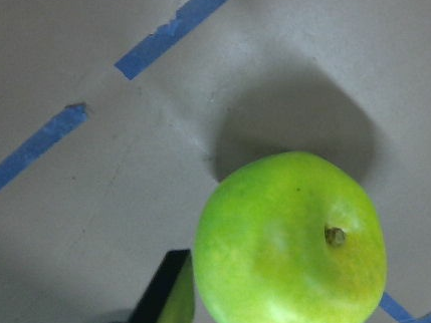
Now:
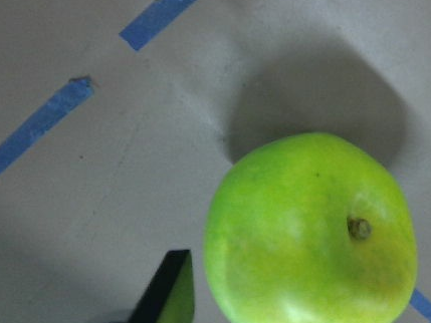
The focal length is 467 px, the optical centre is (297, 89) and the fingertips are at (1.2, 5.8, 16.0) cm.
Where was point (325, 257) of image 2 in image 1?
[305, 262]
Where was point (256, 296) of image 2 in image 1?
[245, 299]
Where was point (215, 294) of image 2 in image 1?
[206, 300]
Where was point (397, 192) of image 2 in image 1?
[368, 203]
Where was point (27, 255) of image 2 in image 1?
[16, 273]
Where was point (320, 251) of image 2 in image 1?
[301, 257]
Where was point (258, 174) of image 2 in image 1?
[245, 190]
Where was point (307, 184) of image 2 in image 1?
[289, 198]
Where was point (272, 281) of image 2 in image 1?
[259, 285]
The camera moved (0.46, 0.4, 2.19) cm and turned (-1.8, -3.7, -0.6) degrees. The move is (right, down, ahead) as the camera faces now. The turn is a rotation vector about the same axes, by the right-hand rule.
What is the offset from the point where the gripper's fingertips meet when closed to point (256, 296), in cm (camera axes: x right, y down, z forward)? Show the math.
Same point in image 1: (245, 299)
Lens distortion: small
Corrected for the turn = (245, 299) rotated by (1.8, 3.7, 0.6) degrees = (274, 280)
Parallax in x = 274 − 256 = 18 px
Pixels from centre = 274 − 297 = -23 px
Depth = (focal length × move right − pixels from centre × move ahead) / parallax = (467 × 0.46 − (-23) × 2.19) / 18 = (214.82 − (-50.37)) / 18 = 265.19 / 18 = 14.7 cm
Right of the camera = (x − centre x) × depth / focal length = (256 − 297) × 14.7 / 467 = -1.3 cm
Down from the camera = (y − centre y) × depth / focal length = (296 − 89) × 14.7 / 467 = 6.5 cm
Offset = (right, down, depth) − fingertips = (-1.3, 6.5, 14.7) − (1.2, 5.8, 16.0) = (-2.5, 0.7, -1.3) cm
Is that point where the fingertips would close? maybe
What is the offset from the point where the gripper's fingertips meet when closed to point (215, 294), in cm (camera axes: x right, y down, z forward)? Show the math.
Same point in image 1: (206, 300)
Lens distortion: small
Corrected for the turn = (206, 300) rotated by (1.8, 3.7, 0.6) degrees = (236, 280)
Parallax in x = 236 − 215 = 21 px
Pixels from centre = 236 − 297 = -61 px
Depth = (focal length × move right − pixels from centre × move ahead) / parallax = (467 × 0.46 − (-61) × 2.19) / 21 = (214.82 − (-133.59)) / 21 = 348.41 / 21 = 16.6 cm
Right of the camera = (x − centre x) × depth / focal length = (215 − 297) × 16.6 / 467 = -2.9 cm
Down from the camera = (y − centre y) × depth / focal length = (294 − 89) × 16.6 / 467 = 7.3 cm
Offset = (right, down, depth) − fingertips = (-2.9, 7.3, 16.6) − (1.2, 5.8, 16.0) = (-4.1, 1.5, 0.6) cm
Is that point where the fingertips would close? maybe
